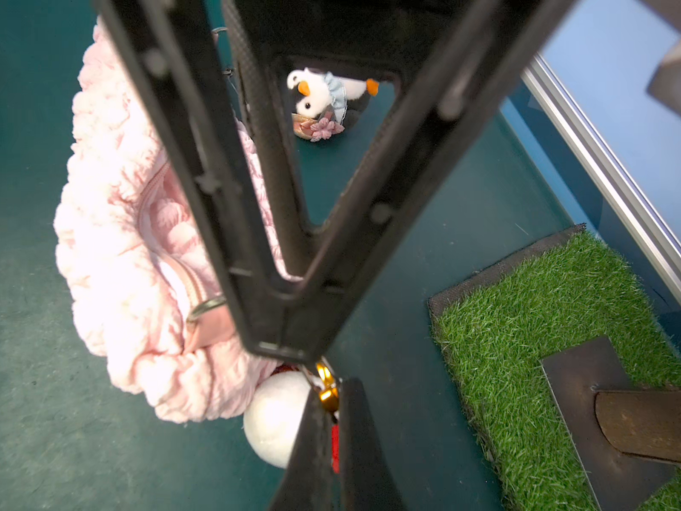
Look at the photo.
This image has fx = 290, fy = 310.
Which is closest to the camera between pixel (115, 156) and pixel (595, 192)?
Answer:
pixel (115, 156)
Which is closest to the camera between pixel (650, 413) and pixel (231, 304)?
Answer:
pixel (231, 304)
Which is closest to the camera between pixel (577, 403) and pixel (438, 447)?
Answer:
pixel (438, 447)
